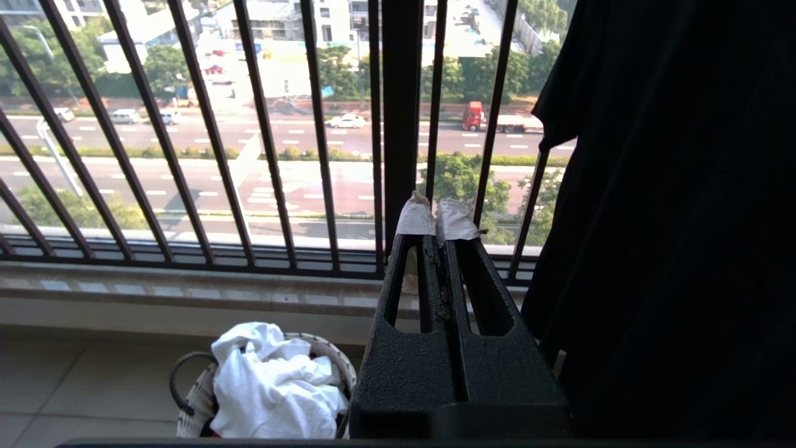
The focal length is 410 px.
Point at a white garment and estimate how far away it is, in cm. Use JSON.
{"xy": [280, 399], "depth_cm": 82.9}
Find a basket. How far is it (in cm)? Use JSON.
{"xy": [194, 405], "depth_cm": 91.9}
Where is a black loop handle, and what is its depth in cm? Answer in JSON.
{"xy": [186, 358], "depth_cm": 91.0}
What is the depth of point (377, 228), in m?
1.15
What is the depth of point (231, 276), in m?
1.27
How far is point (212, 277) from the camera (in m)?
1.27
